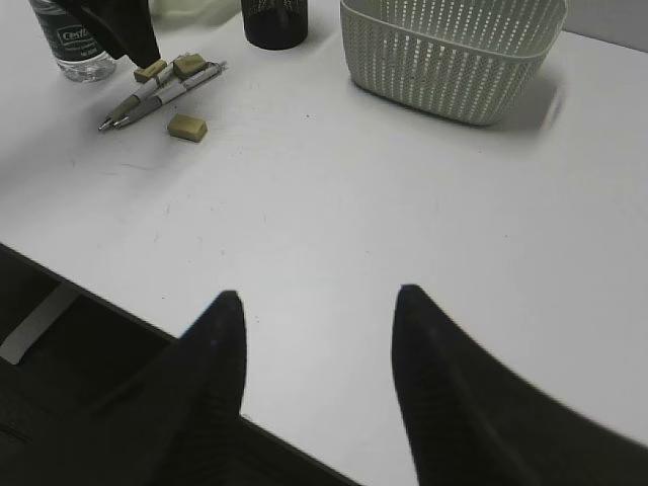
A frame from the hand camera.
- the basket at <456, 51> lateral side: Right.
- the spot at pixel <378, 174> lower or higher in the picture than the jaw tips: Higher.
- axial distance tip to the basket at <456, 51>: 37 centimetres.
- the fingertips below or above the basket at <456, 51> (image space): Below.
